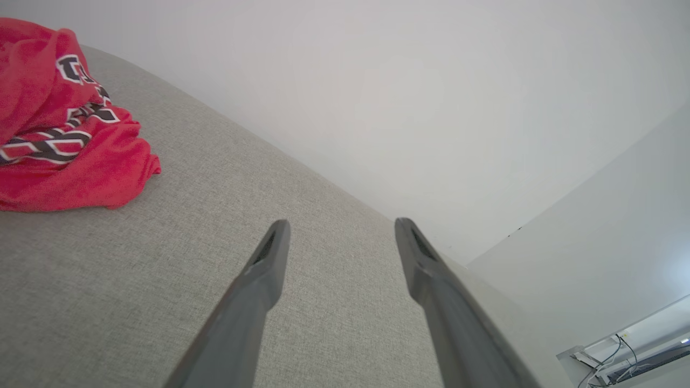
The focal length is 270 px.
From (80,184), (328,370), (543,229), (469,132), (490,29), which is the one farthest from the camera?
(543,229)

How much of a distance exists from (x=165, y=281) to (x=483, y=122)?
2.009ft

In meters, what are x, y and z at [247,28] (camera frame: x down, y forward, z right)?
(-0.275, 0.453, -0.167)

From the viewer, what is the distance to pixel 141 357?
0.487ft

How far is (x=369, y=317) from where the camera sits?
0.26 metres

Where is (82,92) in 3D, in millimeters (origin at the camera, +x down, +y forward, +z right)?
(-69, 184, -192)

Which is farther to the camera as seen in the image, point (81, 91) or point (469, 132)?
point (469, 132)

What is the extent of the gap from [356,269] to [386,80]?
372 mm

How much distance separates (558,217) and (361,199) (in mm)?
618

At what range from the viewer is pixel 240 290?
70mm

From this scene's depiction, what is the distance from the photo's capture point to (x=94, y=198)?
0.18 m

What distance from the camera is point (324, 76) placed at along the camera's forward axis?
0.50m

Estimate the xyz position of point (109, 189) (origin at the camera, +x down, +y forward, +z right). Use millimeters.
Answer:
(2, 185, -169)

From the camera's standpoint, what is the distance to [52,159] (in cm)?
16.2

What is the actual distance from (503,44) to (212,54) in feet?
1.76

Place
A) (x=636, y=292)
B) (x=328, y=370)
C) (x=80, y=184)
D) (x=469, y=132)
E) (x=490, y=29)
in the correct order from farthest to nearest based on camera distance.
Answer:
(x=636, y=292) → (x=469, y=132) → (x=490, y=29) → (x=328, y=370) → (x=80, y=184)

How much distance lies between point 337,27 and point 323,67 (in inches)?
2.79

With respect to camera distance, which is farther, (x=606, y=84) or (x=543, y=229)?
(x=543, y=229)

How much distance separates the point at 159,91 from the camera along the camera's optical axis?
34.9 cm

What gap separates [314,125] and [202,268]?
1.328ft

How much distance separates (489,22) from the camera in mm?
460

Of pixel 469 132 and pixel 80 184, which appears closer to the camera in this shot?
pixel 80 184

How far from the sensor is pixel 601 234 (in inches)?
31.08
